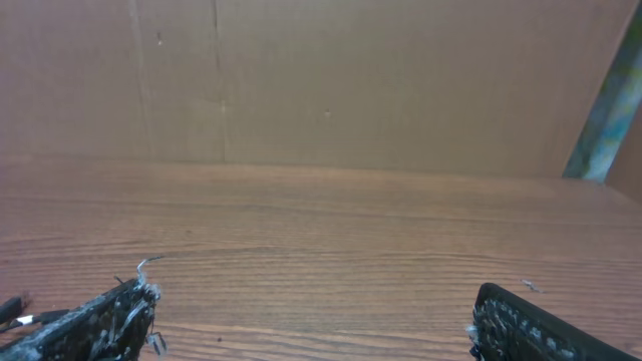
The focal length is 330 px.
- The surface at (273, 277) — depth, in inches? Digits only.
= 14.0
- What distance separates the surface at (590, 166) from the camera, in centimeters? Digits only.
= 60.9
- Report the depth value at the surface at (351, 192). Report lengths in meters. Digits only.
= 0.535
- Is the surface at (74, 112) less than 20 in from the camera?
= nope
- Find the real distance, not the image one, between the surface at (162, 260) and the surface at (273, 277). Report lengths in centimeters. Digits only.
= 13.3
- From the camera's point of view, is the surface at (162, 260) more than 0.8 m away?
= nope
